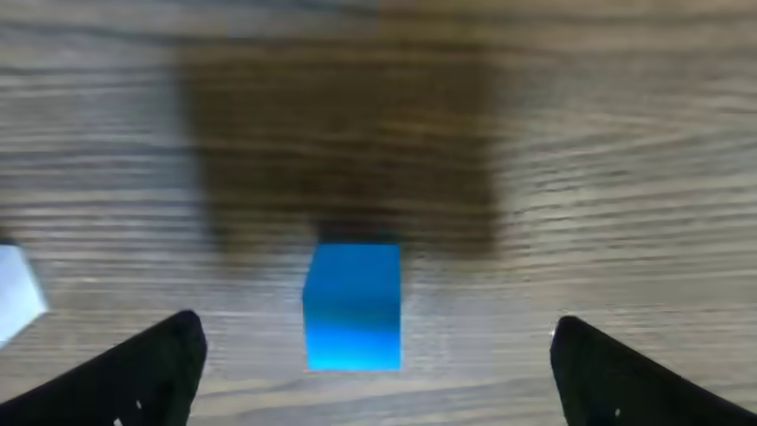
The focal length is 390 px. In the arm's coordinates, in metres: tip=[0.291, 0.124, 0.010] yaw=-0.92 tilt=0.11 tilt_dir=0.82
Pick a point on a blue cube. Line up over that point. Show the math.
Blue cube: at (353, 307)
Where the gripper would land: (378, 329)
Error right in the image ≈ -0.006 m
Error up in the image ≈ 0.007 m
Image right, in the arm's axes = (cos(yaw), sin(yaw)) = (cos(-0.92), sin(-0.92)) = (0.606, -0.796)
Image up, in the arm's axes = (-sin(yaw), cos(yaw)) = (0.796, 0.606)
Move = error right × image right + error up × image up = -0.006 × (0.606, -0.796) + 0.007 × (0.796, 0.606) = (0.002, 0.009) m
New position = tip + move = (0.291, 0.124) + (0.002, 0.009) = (0.293, 0.133) m
Distance to move = √(0.002² + 0.009²) = 0.009 m
Lined up already (within 0.02 m)? 0.009 < 0.02, so yes
